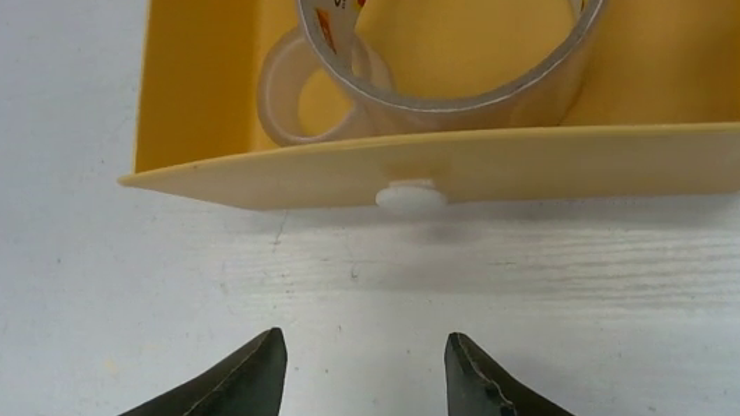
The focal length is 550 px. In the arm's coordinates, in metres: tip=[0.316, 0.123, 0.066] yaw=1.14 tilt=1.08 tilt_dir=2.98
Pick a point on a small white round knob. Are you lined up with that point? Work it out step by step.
Small white round knob: pixel (409, 197)
Going straight down, the gripper lands at: (433, 350)
Error right in the picture ≈ 0.010 m, ignoring height (the point only appears left of the landing spot because of the viewpoint)
Error up in the picture ≈ 0.043 m
Picture right, in the arm's axes = (cos(yaw), sin(yaw)) = (cos(1.14), sin(1.14)) = (0.418, 0.909)
Picture up, in the arm's axes = (-sin(yaw), cos(yaw)) = (-0.909, 0.418)
Move = error right · picture right + error up · picture up = 0.010 · (0.418, 0.909) + 0.043 · (-0.909, 0.418) = (-0.035, 0.027) m
Goal = tip + move = (0.316, 0.123) + (-0.035, 0.027) = (0.281, 0.150) m
Distance to move = √((-0.035)² + 0.027²) = 0.044 m
Lined up (within 0.02 m)? 0.044 ≥ 0.02, so no
